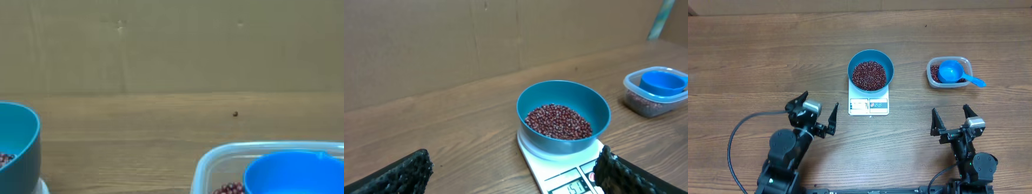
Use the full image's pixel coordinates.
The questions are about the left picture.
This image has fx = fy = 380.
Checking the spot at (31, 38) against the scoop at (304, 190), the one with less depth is the scoop at (304, 190).
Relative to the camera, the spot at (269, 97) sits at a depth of 597 millimetres.
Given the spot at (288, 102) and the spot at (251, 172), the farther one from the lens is the spot at (288, 102).
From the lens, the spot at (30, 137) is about 371 millimetres away.
